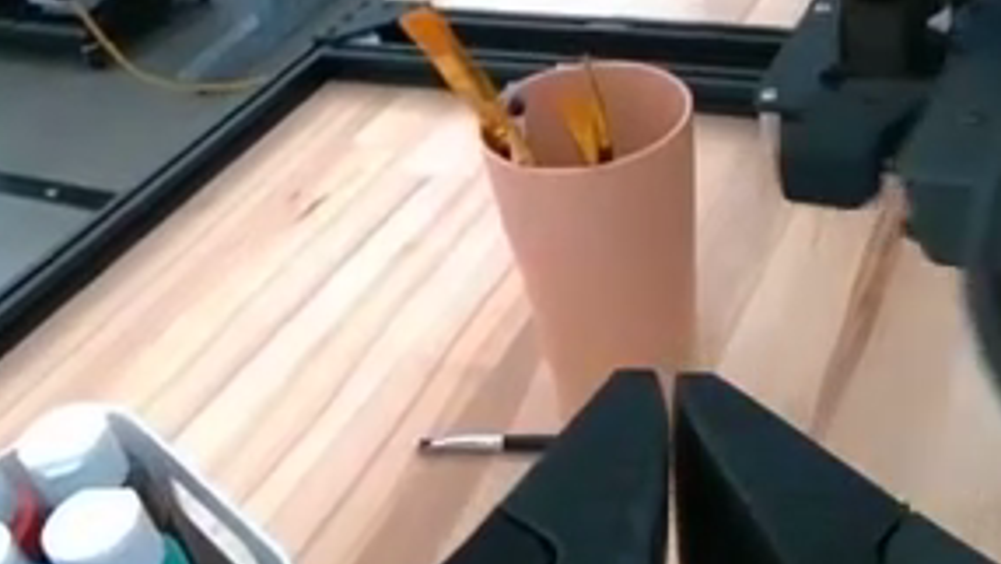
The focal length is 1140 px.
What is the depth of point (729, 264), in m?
0.533
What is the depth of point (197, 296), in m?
0.579
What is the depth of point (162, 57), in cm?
305.4
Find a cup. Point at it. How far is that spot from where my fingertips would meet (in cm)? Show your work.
Where the fingertips would meet: at (670, 432), depth ≈ 11.0 cm
Cup: at (600, 222), depth ≈ 38.6 cm
Forward = object depth − fingertip depth = 38.6 − 11.0 = 27.6 cm
Right of the fingertips ≈ 0.2 cm
Down from the fingertips ≈ -2.3 cm
Straight-line distance = √(forward² + right² + down²) = √(27.6² + 0.2² + (-2.3)²) = 27.7 cm
